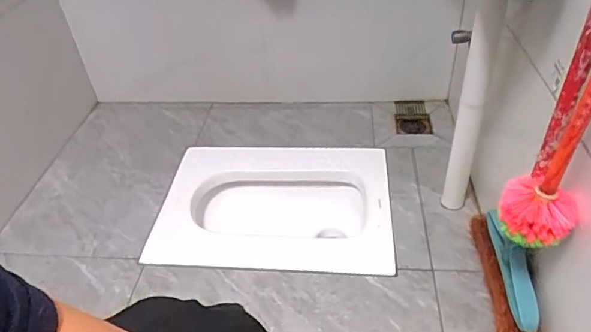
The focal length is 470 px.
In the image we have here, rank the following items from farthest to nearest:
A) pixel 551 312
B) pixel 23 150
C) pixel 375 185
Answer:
pixel 23 150 > pixel 375 185 > pixel 551 312

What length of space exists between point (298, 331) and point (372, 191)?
1.328ft

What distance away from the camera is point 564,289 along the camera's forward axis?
0.667 m

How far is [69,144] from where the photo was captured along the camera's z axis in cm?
131.7

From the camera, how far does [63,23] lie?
4.311ft

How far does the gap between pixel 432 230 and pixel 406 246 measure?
0.233 ft

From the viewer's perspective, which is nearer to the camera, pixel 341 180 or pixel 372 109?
pixel 341 180

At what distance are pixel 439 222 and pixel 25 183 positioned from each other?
1.087 meters

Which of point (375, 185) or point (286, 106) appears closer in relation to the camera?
point (375, 185)

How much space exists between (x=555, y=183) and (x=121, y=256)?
2.716 ft

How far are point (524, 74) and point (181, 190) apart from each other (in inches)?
32.41

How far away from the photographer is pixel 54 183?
126.0cm

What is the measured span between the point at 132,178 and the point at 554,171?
0.970 metres

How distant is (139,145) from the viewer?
136.4 centimetres

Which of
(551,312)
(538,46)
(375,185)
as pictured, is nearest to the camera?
(551,312)

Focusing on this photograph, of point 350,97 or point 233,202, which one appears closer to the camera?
point 233,202

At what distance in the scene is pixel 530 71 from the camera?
0.831 metres

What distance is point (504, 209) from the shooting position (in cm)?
62.5

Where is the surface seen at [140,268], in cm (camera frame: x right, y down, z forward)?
(-33.0, 21.8, 100.0)

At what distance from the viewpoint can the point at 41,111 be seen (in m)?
1.300

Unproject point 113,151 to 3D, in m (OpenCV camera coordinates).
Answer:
(-0.482, -0.037, 1.243)

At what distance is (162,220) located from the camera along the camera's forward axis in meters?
1.079

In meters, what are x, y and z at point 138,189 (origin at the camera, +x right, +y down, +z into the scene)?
(-0.393, 0.059, 1.172)
